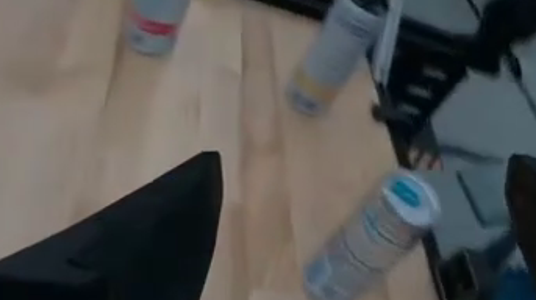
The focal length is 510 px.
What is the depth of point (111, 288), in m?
0.061
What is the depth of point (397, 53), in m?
0.823
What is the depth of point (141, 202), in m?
0.079
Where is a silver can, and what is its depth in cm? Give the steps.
Pixel: (353, 19)
Edge pixels: (314, 39), (358, 63)
Size in the image = √((358 − 314)² + (63 − 39)²) = 50 px
Actual size ≈ 5.5 cm
Depth = focal length × actual size / size in the image = 510 × 5.5 / 50 = 56.1 cm
